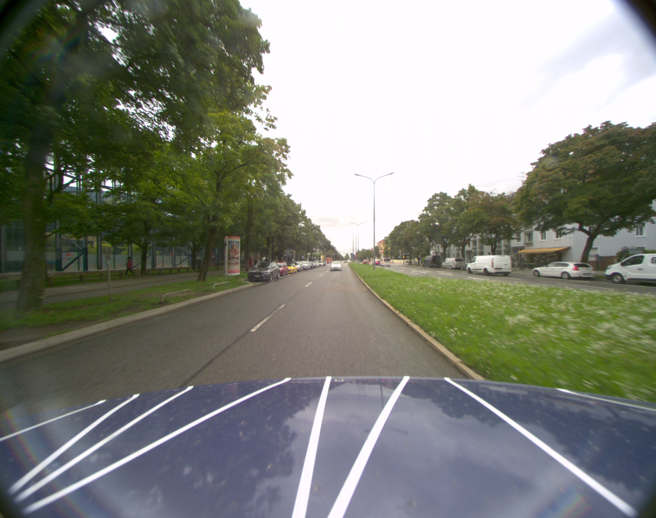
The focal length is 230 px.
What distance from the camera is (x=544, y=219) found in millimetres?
22941

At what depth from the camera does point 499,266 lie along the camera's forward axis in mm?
20497

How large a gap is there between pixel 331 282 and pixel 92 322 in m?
13.0

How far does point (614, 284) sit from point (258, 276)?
78.0 feet

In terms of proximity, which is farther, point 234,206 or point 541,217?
point 541,217

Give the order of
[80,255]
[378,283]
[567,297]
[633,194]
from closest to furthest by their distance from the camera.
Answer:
1. [567,297]
2. [378,283]
3. [633,194]
4. [80,255]

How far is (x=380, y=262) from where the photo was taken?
201 ft

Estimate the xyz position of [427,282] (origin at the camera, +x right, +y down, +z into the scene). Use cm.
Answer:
(537, 115, 1254)

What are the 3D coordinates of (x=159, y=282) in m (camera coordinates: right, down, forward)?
(-11.78, 1.49, 16.02)

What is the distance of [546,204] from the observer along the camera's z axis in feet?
66.3

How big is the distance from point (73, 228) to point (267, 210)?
15.1m

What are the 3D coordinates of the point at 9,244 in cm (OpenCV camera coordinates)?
(-2606, -141, 1875)

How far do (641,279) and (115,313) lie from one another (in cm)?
2594

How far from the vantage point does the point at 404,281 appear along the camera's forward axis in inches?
511

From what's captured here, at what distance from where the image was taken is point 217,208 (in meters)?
14.0

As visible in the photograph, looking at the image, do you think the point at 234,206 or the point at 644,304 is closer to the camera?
the point at 644,304

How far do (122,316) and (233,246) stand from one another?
14.0 metres

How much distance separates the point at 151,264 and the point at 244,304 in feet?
110

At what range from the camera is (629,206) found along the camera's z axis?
16.3m

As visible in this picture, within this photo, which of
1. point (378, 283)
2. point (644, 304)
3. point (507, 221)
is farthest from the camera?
point (507, 221)

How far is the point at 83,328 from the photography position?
19.0 feet

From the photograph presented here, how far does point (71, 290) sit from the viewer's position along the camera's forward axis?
40.3ft

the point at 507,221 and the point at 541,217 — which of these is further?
the point at 507,221
